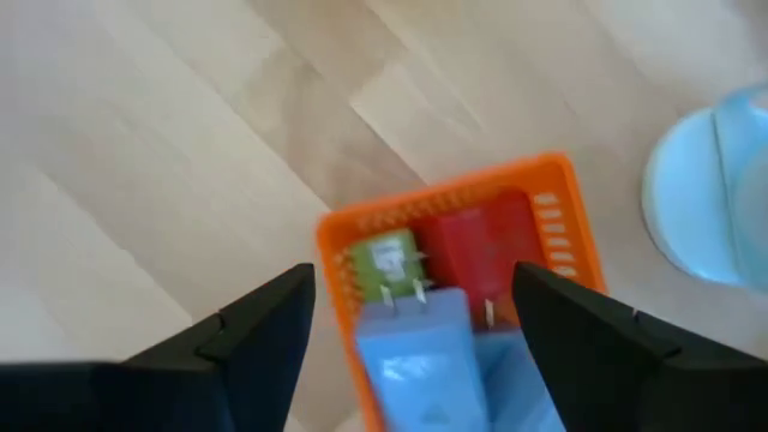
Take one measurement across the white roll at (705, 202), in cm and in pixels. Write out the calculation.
Actual size ≈ 9.8 cm
Opposite edges: (705, 108), (705, 279)
Size in pixels = 279 - 108 = 171 px
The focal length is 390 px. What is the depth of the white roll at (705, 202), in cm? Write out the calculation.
Distance = focal length * actual size / size in pixels = 390 * 9.8 / 171 = 22.4 cm
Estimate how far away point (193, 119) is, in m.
0.209
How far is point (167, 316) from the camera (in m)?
0.205
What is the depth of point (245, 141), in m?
0.211
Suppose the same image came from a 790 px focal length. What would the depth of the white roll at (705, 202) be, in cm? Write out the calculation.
Distance = focal length * actual size / size in pixels = 790 * 9.8 / 171 = 45.3 cm
